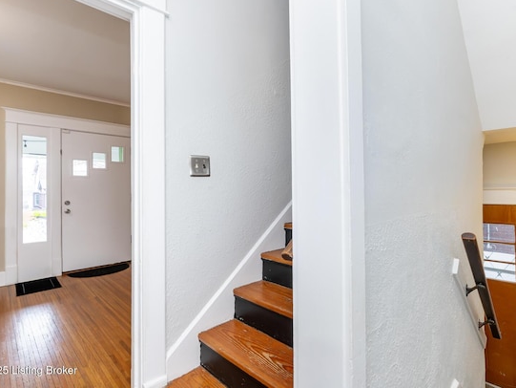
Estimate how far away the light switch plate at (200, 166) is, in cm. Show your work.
Opposite edges: (200, 155), (200, 177)
Actual size ~ 11.2 cm
Size in pixels = 177 - 155 = 22 px
Focal length ~ 280 px
Distance = focal length * actual size / size in pixels = 280 * 11.2 / 22 = 142.5 cm
